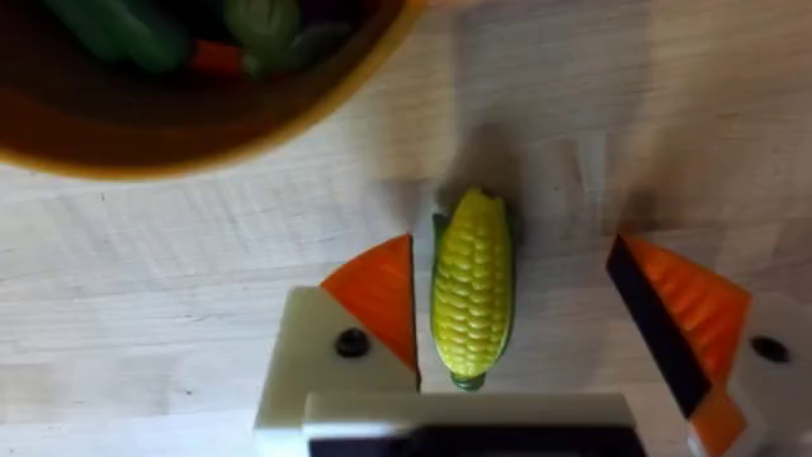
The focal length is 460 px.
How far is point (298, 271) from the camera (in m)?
0.216
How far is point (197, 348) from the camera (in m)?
0.241
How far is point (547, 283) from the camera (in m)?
0.213
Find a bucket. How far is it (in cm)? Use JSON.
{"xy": [103, 125], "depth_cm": 10.1}
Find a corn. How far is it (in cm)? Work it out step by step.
Location: (472, 284)
Opposite edges: (433, 288), (511, 288)
Size in pixels = 511 - 433 = 78 px
Actual size ≈ 3.2 cm
Depth = focal length * actual size / size in pixels = 460 * 3.2 / 78 = 18.9 cm
